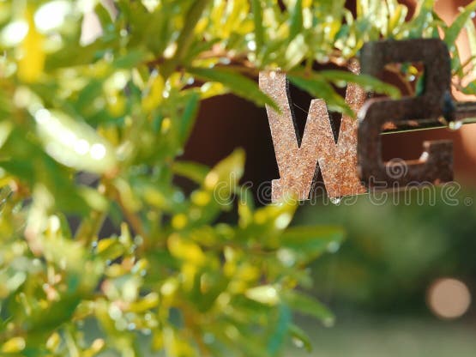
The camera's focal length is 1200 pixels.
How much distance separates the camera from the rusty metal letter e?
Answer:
55.7 cm
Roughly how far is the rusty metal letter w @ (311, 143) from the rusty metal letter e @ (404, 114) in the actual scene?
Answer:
16.3 cm
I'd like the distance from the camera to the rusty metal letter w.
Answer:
71.3 cm
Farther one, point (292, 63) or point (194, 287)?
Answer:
point (292, 63)
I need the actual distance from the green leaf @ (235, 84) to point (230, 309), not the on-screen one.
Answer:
9.7 cm
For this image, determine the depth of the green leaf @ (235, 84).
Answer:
50.2 cm
